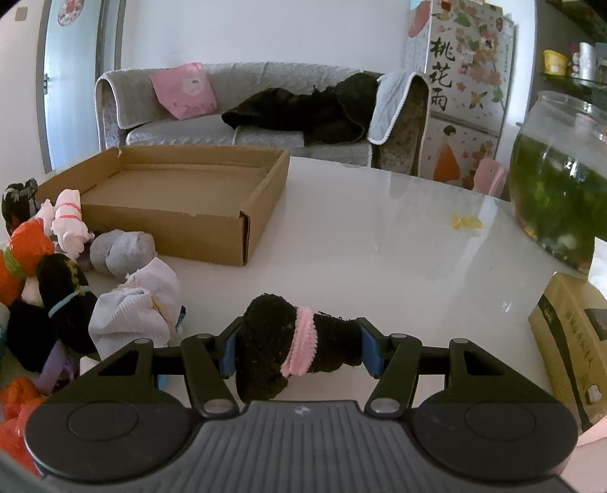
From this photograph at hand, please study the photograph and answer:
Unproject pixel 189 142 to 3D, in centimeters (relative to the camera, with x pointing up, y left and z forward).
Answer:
(50.3, 48.7, 107.9)

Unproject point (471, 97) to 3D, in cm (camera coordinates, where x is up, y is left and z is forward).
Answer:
(77.9, -82.4, 101.8)

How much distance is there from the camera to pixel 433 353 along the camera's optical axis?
3.42 inches

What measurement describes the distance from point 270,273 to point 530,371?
0.854 ft

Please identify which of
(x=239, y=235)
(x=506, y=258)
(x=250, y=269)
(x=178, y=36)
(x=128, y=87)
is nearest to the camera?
(x=239, y=235)

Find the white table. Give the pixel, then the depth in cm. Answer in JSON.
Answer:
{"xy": [379, 235], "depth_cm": 33.3}

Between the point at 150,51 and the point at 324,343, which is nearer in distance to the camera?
the point at 324,343

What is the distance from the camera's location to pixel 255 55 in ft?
4.52

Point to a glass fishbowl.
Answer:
(562, 178)

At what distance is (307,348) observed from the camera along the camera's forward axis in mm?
112

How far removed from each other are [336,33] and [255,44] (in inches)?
19.48

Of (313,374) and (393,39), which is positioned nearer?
(313,374)

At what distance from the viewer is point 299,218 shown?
35.1 cm

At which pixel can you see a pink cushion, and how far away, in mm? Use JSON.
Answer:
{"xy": [184, 91], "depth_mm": 1257}

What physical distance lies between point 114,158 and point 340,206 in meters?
0.38

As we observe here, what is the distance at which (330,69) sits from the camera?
1338 mm

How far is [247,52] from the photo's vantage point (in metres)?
1.37

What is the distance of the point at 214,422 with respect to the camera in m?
0.05

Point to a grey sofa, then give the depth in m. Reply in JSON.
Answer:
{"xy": [228, 133], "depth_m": 1.105}

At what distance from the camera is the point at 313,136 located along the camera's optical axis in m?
1.07

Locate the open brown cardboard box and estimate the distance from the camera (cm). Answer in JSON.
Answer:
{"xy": [213, 228], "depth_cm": 23.0}

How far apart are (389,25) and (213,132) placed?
1279 mm
